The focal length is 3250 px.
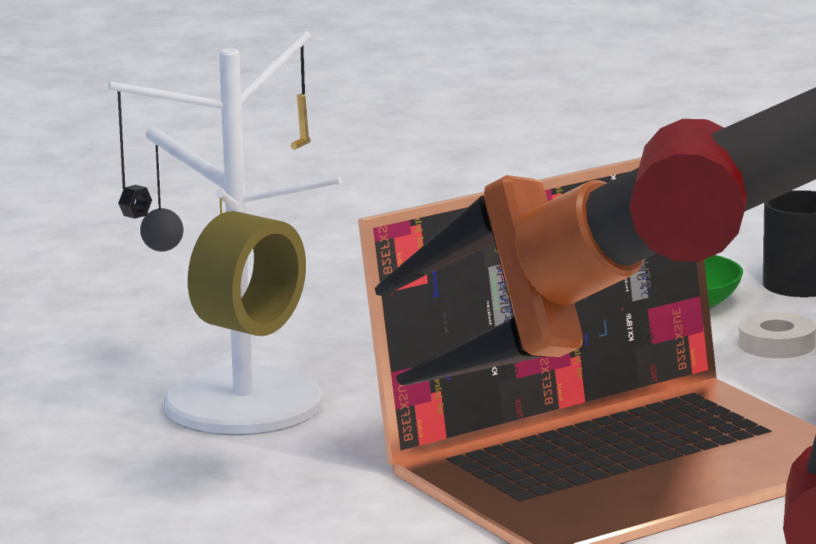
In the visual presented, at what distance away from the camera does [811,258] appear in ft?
10.322

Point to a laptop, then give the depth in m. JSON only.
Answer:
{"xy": [576, 415], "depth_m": 2.849}

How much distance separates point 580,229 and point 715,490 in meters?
0.505

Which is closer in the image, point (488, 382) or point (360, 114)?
point (488, 382)

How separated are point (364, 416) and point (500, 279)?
194 mm

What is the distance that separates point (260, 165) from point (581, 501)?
1028 mm

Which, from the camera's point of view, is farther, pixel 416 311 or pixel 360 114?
pixel 360 114

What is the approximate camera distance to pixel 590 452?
2.766 m

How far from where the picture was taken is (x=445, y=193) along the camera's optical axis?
137.53 inches

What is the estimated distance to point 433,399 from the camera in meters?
2.771

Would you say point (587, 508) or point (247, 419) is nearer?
point (587, 508)

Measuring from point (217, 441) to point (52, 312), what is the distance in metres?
0.385

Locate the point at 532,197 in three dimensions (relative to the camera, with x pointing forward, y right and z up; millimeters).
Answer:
(2324, 89, 53)

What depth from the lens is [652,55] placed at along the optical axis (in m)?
3.995

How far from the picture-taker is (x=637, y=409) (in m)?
2.857

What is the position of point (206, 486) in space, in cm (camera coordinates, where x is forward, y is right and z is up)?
(274.7, -17.0, -18.1)

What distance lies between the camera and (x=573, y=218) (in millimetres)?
2250

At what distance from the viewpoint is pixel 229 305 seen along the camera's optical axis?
265.8 centimetres
